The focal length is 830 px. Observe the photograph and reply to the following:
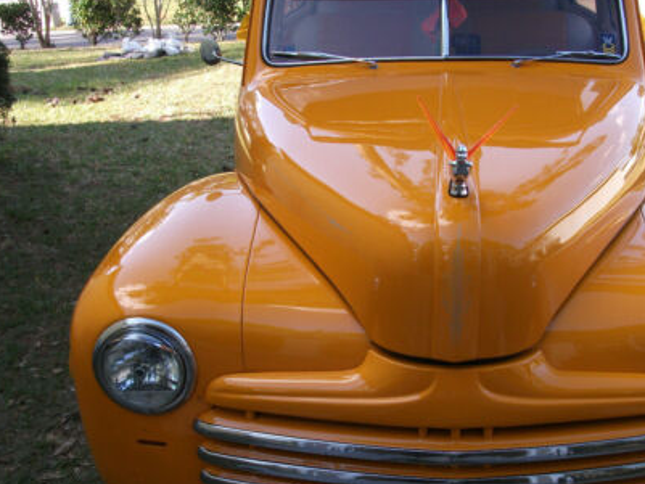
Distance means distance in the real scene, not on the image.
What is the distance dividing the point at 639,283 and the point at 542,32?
1.45 meters

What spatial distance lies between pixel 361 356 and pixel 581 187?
0.81 metres

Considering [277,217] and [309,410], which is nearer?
[309,410]

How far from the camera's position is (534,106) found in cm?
278

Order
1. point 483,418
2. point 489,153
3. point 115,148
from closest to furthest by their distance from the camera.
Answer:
point 483,418 < point 489,153 < point 115,148

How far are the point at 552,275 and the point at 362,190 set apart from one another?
0.58 metres

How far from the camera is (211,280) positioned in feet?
7.69

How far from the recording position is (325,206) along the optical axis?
7.85 ft

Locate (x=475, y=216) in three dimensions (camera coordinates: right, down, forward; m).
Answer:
(0.39, -0.07, 2.11)

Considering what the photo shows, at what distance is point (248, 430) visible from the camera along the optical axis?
218 cm

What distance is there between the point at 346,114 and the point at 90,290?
1.00 m

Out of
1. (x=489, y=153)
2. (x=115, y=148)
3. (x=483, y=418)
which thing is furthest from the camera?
(x=115, y=148)

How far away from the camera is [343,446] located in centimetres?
210

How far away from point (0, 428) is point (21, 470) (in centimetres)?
37

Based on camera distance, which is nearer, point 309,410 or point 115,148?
point 309,410

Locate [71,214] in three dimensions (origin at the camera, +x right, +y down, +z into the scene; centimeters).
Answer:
(-183, -20, 628)

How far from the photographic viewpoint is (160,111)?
32.5 feet

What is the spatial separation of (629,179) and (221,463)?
1484mm

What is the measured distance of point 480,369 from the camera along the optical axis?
2.07m

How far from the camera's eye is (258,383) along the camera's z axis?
2177mm

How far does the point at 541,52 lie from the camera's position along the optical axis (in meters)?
3.28

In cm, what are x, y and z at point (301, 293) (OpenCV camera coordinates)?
(-6, 14, 228)

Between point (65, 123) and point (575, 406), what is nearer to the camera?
point (575, 406)
